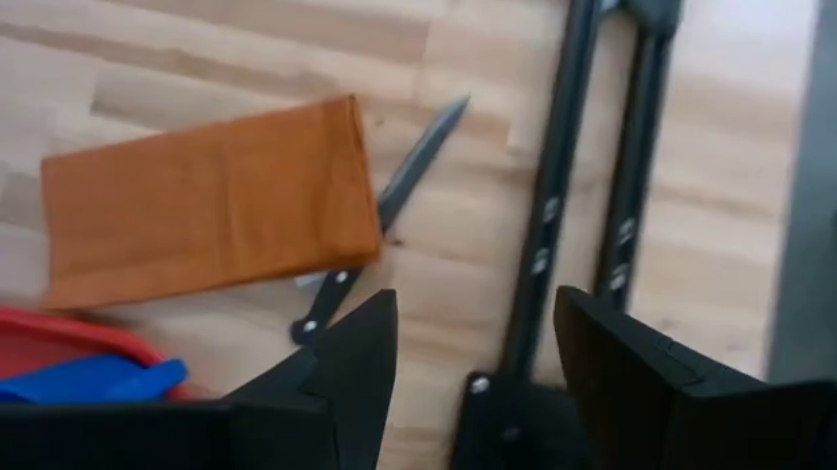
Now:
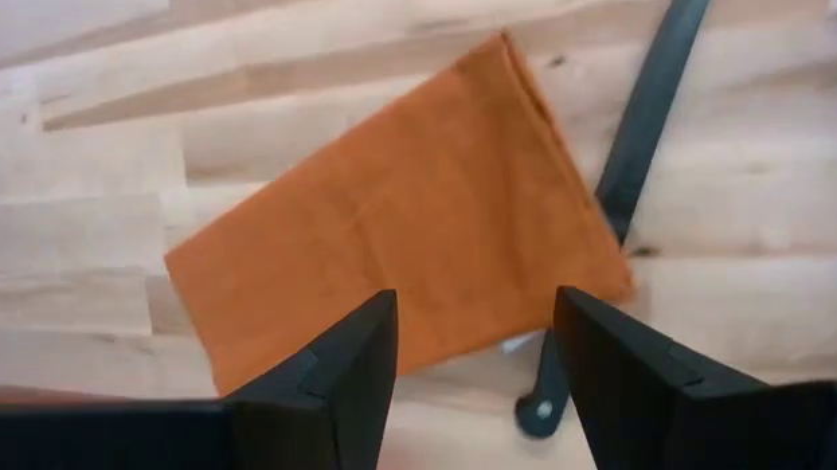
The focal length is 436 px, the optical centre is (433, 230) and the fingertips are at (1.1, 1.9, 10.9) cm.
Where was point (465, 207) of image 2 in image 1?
[299, 186]
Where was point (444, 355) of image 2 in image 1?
[255, 277]
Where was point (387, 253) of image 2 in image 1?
[237, 200]
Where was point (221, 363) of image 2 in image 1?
[61, 256]
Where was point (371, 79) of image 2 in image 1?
[262, 92]
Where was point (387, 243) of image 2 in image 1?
[240, 195]
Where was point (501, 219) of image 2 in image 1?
[318, 199]
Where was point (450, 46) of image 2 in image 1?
[318, 91]
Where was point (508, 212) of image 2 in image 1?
[323, 196]
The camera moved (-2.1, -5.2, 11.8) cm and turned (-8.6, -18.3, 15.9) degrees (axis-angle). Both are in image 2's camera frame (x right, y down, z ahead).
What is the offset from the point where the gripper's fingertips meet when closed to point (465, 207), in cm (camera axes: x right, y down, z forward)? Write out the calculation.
Match in image 1: (299, 186)
Lens distortion: small
Without the rotation = (299, 186) rotated by (8.6, 18.3, -15.9) degrees = (424, 141)
Disparity in y = 141 - 207 = -66 px
Pixels from centre = 141 - 230 = -89 px
Depth = (focal length · move down - pixels from centre · move ahead) / disparity = (436 · (-5.2) - (-89) · 11.8) / (-66) = (-2267.2 - (-1050.2)) / (-66) = -1217 / (-66) = 18.4 cm
Right of the camera = (x - centre x) · depth / focal length = (465 - 433) · 18.4 / 436 = 1.4 cm
Down from the camera = (y - centre y) · depth / focal length = (207 - 230) · 18.4 / 436 = -1.0 cm
From the fingertips = (right, down, depth) - fingertips = (1.4, -1.0, 18.4) - (1.1, 1.9, 10.9) = (0.3, -2.9, 7.5) cm
If I closed now, would that point be between the fingertips? no
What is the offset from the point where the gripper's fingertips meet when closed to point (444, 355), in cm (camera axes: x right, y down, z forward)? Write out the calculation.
Match in image 1: (255, 277)
Lens distortion: small
Without the rotation = (255, 277) rotated by (8.6, 18.3, -15.9) degrees = (412, 236)
Disparity in y = 236 - 355 = -119 px
Pixels from centre = 236 - 230 = 6 px
Depth = (focal length · move down - pixels from centre · move ahead) / disparity = (436 · (-5.2) - 6 · 11.8) / (-119) = (-2267.2 - 70.8) / (-119) = -2338 / (-119) = 19.6 cm
Right of the camera = (x - centre x) · depth / focal length = (444 - 433) · 19.6 / 436 = 0.5 cm
Down from the camera = (y - centre y) · depth / focal length = (355 - 230) · 19.6 / 436 = 5.6 cm
From the fingertips = (right, down, depth) - fingertips = (0.5, 5.6, 19.6) - (1.1, 1.9, 10.9) = (-0.6, 3.7, 8.7) cm
If I closed now, would that point be between the fingertips? no
